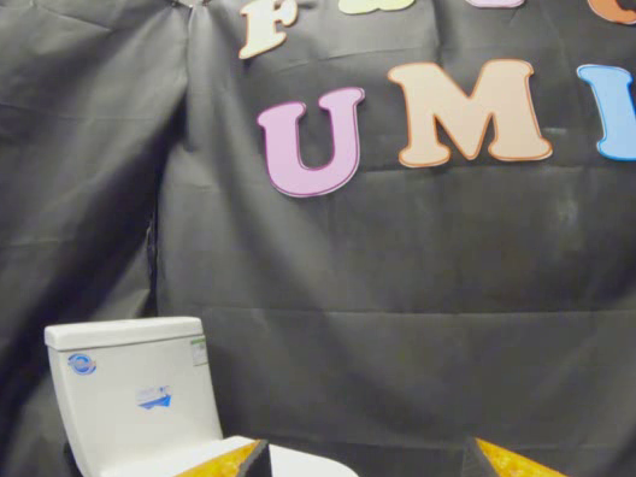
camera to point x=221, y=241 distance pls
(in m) ~1.05 m
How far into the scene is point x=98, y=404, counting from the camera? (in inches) ~24 in
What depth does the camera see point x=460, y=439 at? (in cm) ~75 cm
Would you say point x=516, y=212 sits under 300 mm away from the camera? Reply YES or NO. NO
